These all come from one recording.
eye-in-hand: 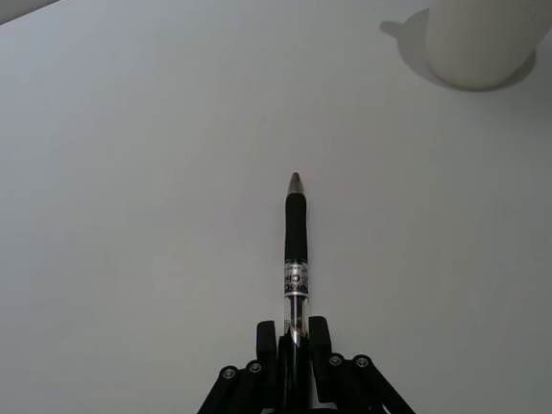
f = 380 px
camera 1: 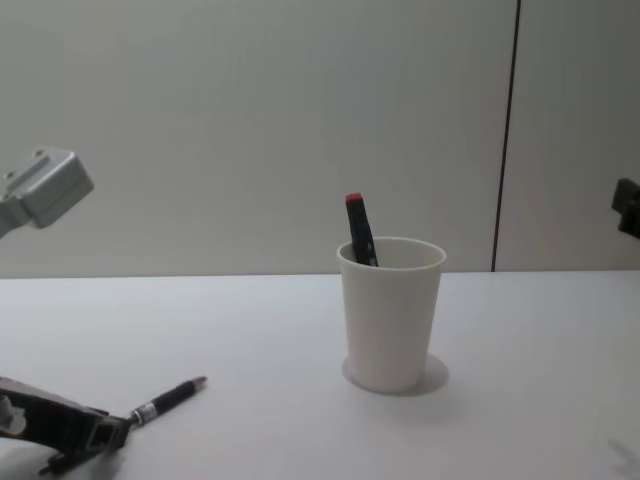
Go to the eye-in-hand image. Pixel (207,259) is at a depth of 7.4 in.
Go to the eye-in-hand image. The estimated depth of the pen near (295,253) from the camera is 7.2 in.
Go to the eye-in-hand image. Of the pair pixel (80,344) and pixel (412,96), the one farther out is pixel (412,96).
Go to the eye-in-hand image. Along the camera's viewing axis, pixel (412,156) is 8.4 in out.
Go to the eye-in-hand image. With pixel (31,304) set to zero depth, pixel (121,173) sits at 1.3 in.
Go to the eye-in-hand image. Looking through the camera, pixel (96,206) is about 8.0 in away.
